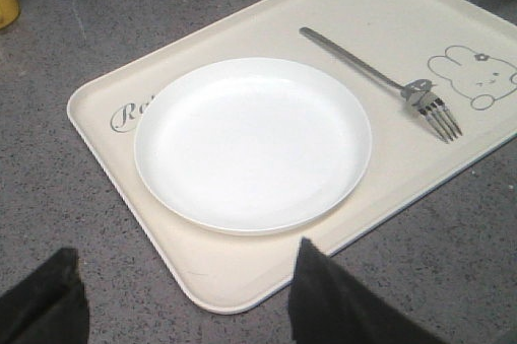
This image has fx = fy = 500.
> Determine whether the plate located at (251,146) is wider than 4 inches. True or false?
true
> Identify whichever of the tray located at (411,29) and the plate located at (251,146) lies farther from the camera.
the tray
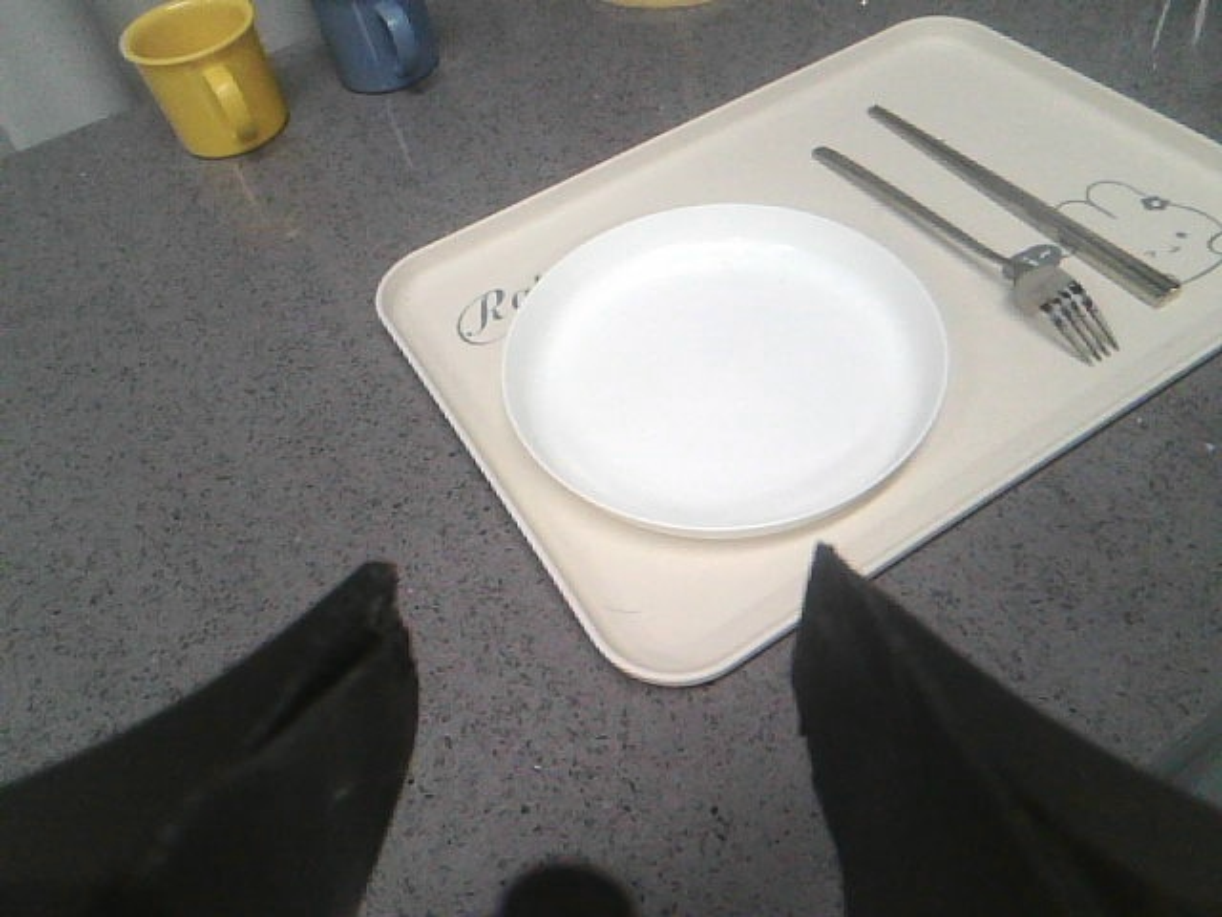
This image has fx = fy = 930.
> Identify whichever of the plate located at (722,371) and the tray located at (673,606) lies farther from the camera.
the plate
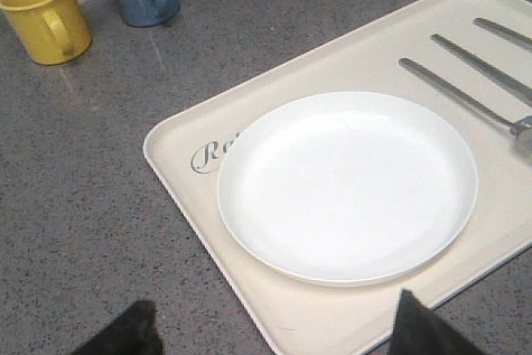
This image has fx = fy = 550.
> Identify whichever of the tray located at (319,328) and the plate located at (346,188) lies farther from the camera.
the plate
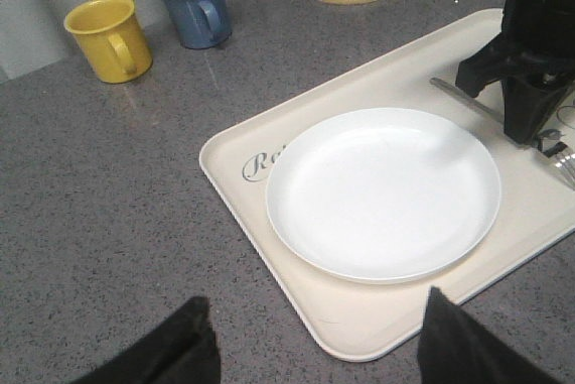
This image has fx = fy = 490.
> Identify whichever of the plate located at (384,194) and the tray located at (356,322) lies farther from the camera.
the plate
